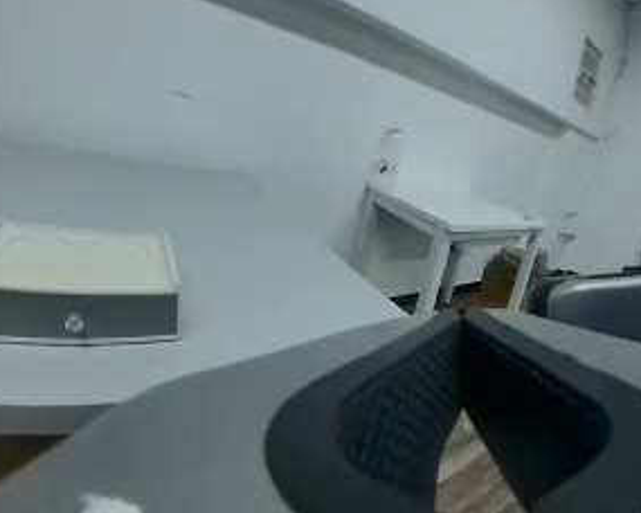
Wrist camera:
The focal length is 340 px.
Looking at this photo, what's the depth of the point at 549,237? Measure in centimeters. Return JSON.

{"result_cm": 249.7}

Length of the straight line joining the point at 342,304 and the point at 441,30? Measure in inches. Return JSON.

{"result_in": 51.5}

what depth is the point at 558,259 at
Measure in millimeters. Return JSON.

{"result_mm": 2696}

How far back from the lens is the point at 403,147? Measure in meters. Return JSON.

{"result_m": 1.578}

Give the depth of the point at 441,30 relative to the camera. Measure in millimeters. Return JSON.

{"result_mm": 1212}

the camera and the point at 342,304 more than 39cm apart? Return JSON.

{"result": true}

